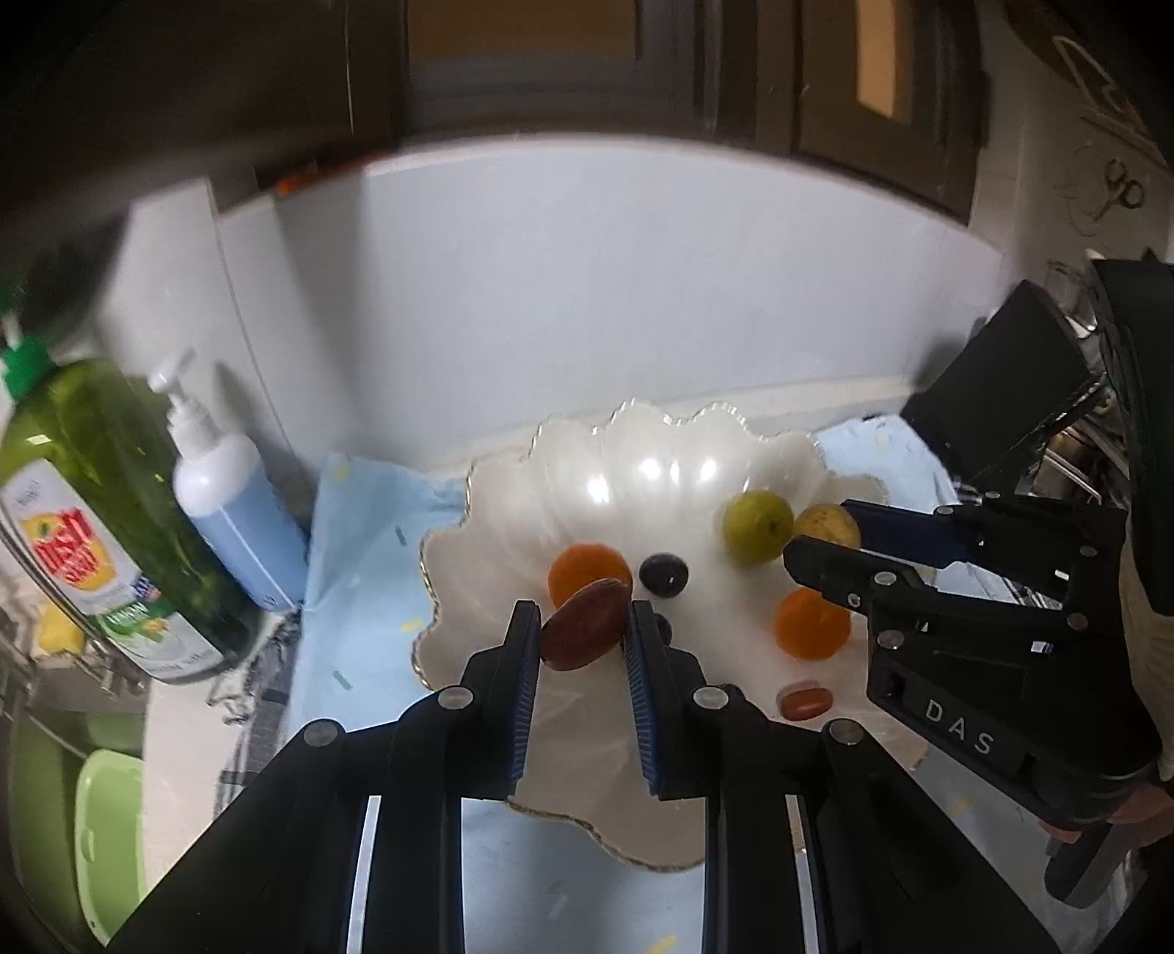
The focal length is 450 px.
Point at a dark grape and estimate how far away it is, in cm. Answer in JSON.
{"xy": [662, 574], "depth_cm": 25.6}
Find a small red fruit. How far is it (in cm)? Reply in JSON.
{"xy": [806, 701], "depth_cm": 19.9}
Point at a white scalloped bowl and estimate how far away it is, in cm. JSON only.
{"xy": [507, 529], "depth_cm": 26.8}
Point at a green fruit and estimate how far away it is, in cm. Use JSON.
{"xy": [756, 525], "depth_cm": 25.9}
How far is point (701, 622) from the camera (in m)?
0.257
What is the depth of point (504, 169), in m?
0.189
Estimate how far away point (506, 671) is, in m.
0.087
